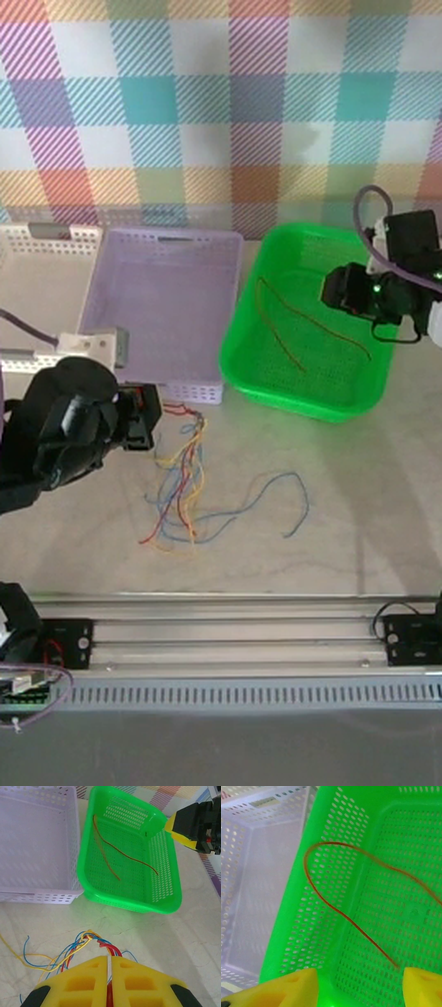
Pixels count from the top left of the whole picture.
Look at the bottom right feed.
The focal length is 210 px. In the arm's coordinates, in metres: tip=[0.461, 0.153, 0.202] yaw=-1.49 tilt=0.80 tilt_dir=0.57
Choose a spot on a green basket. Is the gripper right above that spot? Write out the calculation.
Green basket: at (343, 826)
Where the gripper would land: (425, 959)
Error right in the image: about -0.081 m
Error up in the image: about 0.171 m
Image right, in the arm's axes = (cos(yaw), sin(yaw)) = (cos(-1.49), sin(-1.49)) = (0.081, -0.997)
Image up, in the arm's axes = (-sin(yaw), cos(yaw)) = (0.997, 0.081)
Move = error right * image right + error up * image up = -0.081 * (0.081, -0.997) + 0.171 * (0.997, 0.081) = (0.164, 0.095) m
Goal = tip + move = (0.461, 0.153) + (0.164, 0.095) = (0.625, 0.248) m
Length of the move = sqrt(0.164^2 + 0.095^2) = 0.190 m
Lined up (within 0.02 m)? 0.190 >= 0.02, so no
